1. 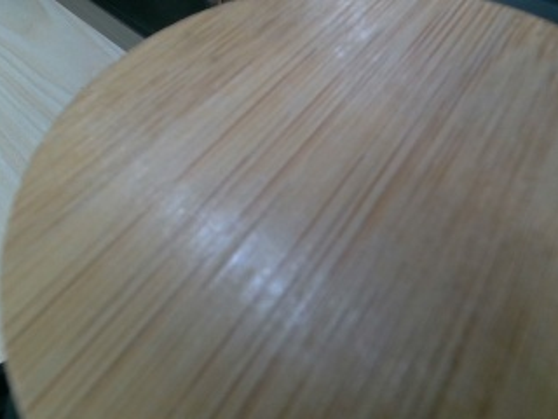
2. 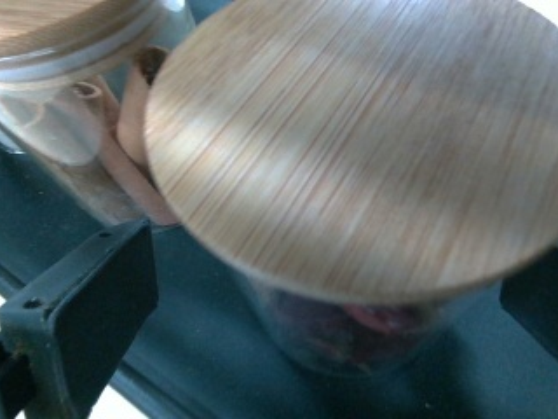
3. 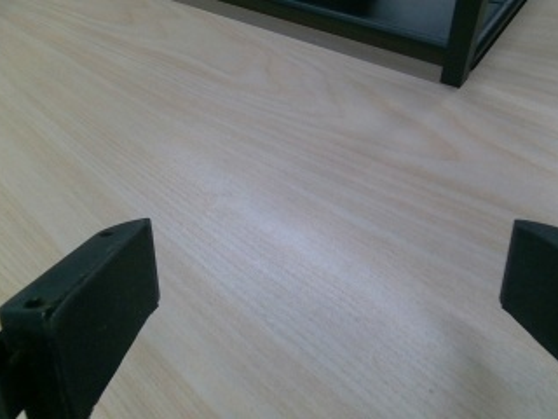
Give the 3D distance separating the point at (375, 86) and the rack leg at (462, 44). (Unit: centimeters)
~4.3 centimeters
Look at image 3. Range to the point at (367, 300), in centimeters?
~12.9 centimeters
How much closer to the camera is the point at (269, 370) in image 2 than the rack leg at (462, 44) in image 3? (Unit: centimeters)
4.3 centimeters
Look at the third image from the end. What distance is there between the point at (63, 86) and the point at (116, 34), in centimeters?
~4.5 centimeters
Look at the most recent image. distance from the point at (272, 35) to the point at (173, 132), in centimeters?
~8.9 centimeters
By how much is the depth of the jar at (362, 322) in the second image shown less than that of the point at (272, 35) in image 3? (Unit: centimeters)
15.7 centimeters
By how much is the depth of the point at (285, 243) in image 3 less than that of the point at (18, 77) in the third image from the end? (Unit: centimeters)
6.3 centimeters
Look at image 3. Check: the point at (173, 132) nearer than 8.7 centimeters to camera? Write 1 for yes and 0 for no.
0
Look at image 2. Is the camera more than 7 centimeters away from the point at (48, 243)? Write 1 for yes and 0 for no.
1
